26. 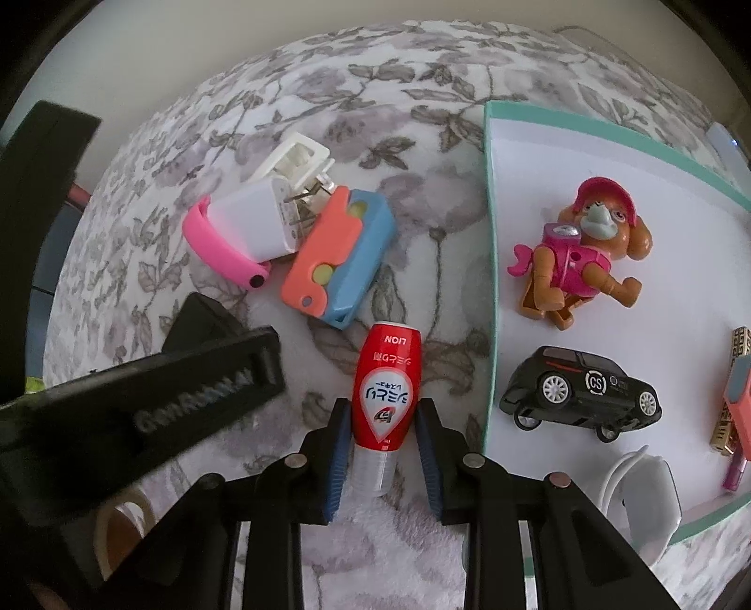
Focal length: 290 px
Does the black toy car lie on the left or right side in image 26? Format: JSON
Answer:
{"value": "right"}
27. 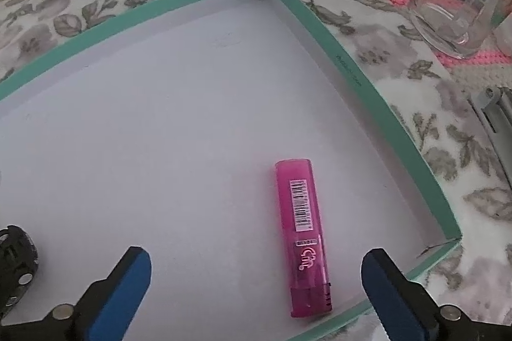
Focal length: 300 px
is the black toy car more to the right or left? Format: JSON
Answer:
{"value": "left"}
